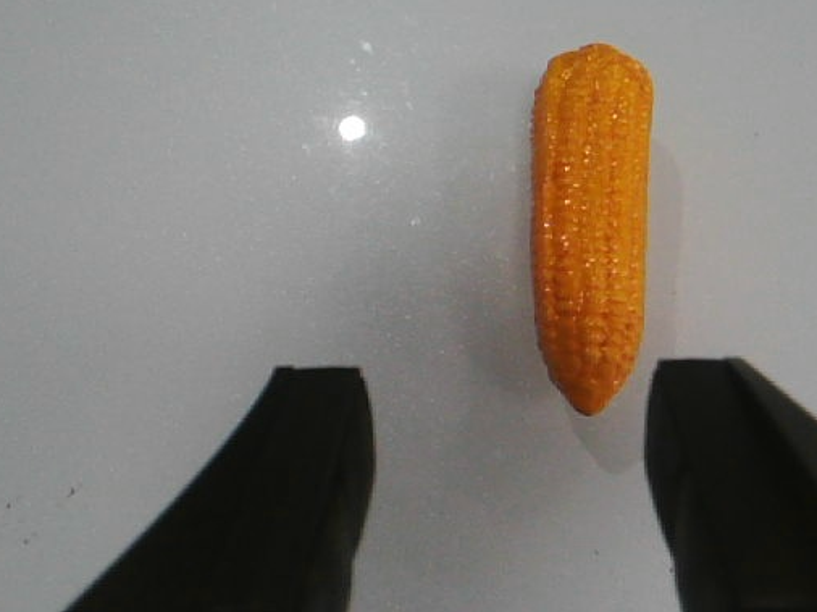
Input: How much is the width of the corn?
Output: around 38 mm
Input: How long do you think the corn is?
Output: around 133 mm
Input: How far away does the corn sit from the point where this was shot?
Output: around 283 mm
